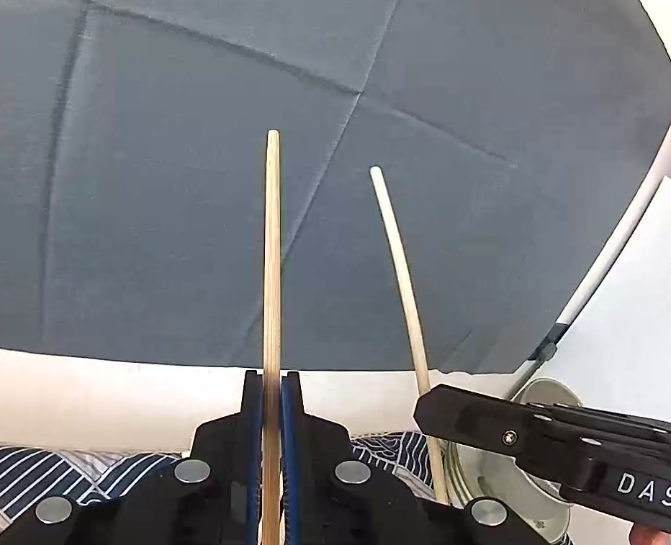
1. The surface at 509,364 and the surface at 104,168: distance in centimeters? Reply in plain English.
The 3D distance between the surface at 509,364 and the surface at 104,168 comes to 74.0 centimetres.
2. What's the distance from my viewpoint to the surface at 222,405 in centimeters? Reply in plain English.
The surface at 222,405 has a depth from the camera of 43.3 centimetres.
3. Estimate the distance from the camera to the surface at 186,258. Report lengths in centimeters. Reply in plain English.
The camera sees the surface at 186,258 at a depth of 35.1 centimetres.
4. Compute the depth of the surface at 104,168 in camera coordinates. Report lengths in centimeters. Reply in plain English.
The surface at 104,168 sits 27.4 centimetres from the camera.
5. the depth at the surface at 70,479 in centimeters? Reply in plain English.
In this image, the depth of the surface at 70,479 is roughly 27.3 centimetres.
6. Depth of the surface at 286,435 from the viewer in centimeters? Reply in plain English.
From the viewpoint of this photo, the surface at 286,435 is 8.9 centimetres away.
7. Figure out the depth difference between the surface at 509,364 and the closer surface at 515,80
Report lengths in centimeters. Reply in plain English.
The depth of the surface at 509,364 exceeds that of the surface at 515,80 by 38.9 centimetres.
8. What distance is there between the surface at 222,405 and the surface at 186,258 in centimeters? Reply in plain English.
The distance from the surface at 222,405 to the surface at 186,258 is 17.1 centimetres.
